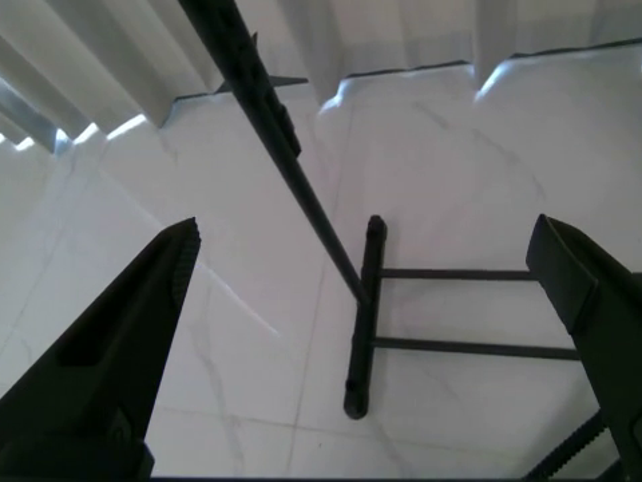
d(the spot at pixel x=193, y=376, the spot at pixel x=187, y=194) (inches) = 18.3
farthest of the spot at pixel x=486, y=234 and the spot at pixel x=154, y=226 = spot at pixel x=154, y=226
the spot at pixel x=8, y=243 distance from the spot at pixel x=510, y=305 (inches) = 49.7
